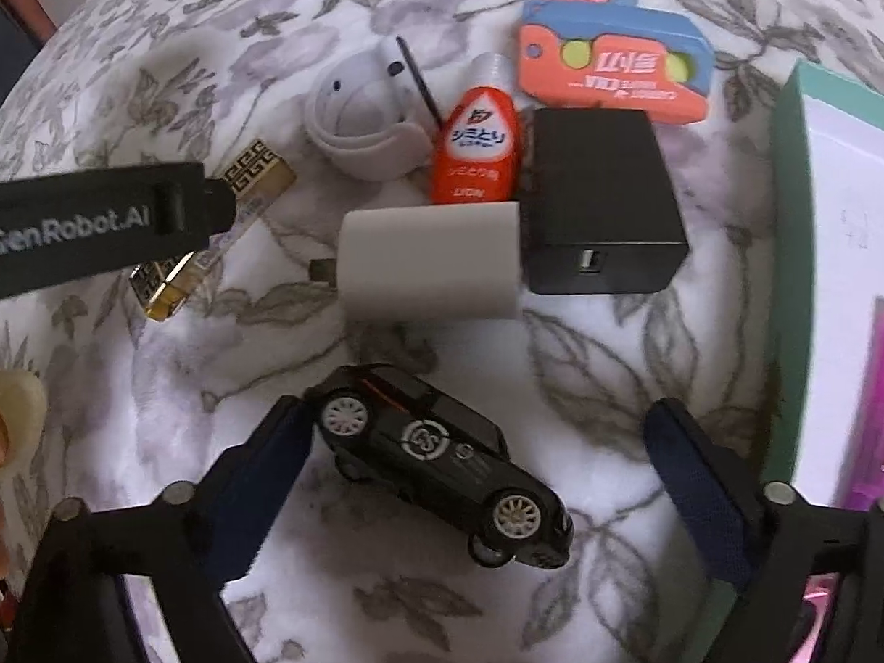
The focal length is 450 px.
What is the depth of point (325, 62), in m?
0.190
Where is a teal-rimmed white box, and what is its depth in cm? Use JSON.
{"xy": [788, 228], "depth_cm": 11.6}
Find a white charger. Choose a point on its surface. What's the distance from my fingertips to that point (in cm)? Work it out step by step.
Where the fingertips would meet: pixel (480, 396), depth ≈ 12.9 cm
White charger: pixel (429, 264), depth ≈ 9.8 cm
Ahead = object depth − fingertip depth = 9.8 − 12.9 = -3.1 cm
Right of the fingertips ≈ -1.1 cm
Down from the fingertips ≈ -3.9 cm
Straight-line distance = √(ahead² + right² + down²) = √((-3.1)² + (-1.1)² + (-3.9)²) = 5.1 cm
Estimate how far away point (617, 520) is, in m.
0.106
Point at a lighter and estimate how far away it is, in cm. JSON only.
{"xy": [257, 180], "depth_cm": 14.8}
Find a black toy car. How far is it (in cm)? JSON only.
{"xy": [444, 463], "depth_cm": 9.3}
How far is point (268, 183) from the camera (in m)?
0.153
